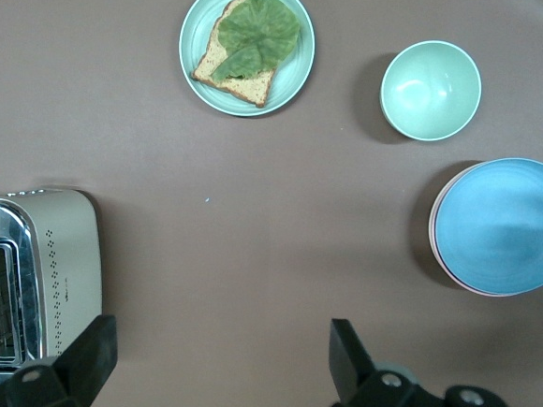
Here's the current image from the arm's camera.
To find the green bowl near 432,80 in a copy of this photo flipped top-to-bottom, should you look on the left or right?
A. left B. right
B
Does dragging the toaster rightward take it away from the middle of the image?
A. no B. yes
A
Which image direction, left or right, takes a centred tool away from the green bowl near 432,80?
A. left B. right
A
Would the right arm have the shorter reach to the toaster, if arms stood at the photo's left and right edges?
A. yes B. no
B
